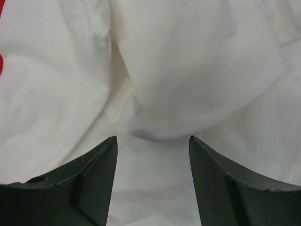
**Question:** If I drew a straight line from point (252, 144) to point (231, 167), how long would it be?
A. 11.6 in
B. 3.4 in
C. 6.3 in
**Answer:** B

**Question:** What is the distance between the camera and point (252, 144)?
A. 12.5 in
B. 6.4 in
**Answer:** B

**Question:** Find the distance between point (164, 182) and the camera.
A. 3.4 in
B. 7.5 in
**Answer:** B

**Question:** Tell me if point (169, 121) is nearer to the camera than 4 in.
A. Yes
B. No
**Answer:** B

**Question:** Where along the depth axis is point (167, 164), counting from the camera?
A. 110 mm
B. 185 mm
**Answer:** B

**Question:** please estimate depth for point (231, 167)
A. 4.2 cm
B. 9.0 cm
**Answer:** B

